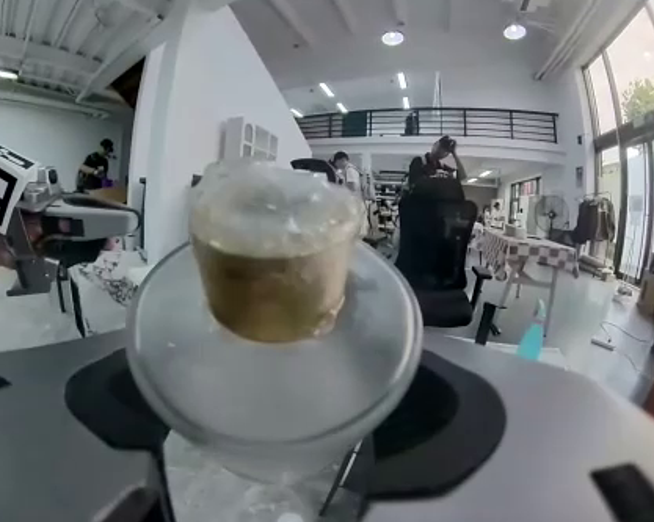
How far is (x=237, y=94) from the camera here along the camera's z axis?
2553 mm

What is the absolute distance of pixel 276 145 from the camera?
325.7 centimetres

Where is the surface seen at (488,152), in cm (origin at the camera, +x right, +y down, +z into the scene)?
(408.2, -239.6, 504.8)

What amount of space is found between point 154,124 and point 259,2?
5886mm

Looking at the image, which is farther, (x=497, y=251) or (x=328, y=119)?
(x=328, y=119)

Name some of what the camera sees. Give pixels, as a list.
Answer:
- bottle (273, 276)

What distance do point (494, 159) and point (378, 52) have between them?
416.1 cm

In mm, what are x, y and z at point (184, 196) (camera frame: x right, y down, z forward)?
(-966, -411, 1379)

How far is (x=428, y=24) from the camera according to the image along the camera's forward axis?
4.034 meters

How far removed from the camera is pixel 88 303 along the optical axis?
104.7 centimetres

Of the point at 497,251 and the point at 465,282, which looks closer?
the point at 465,282

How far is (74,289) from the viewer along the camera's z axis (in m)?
1.053

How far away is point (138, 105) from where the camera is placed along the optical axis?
1.498 metres

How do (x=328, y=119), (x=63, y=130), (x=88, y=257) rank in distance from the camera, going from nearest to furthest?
(x=88, y=257), (x=63, y=130), (x=328, y=119)

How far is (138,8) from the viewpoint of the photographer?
2.596 ft

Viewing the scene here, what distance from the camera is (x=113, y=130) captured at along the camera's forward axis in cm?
299.2

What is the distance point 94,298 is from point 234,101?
286.7cm

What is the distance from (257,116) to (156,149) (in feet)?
7.910
